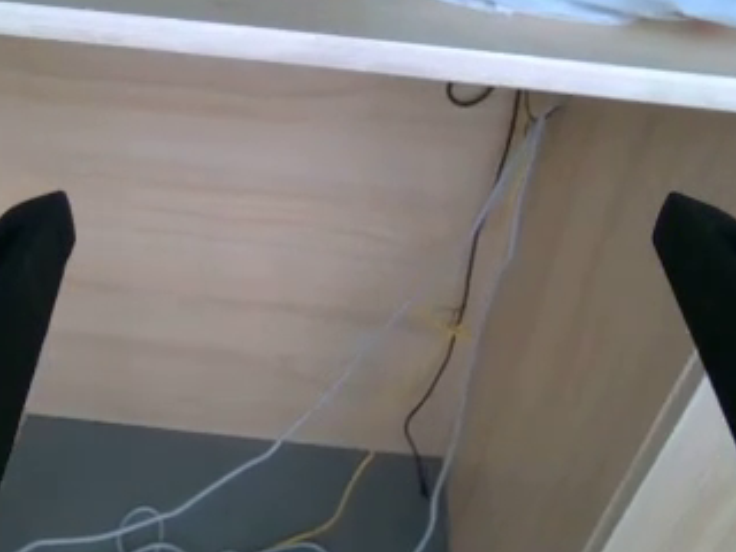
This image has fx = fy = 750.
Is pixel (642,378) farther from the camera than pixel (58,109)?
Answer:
Nope.
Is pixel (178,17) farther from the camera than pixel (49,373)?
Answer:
Nope.
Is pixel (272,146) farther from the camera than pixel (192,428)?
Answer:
Nope.
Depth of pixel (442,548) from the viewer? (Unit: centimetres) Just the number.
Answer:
116.8
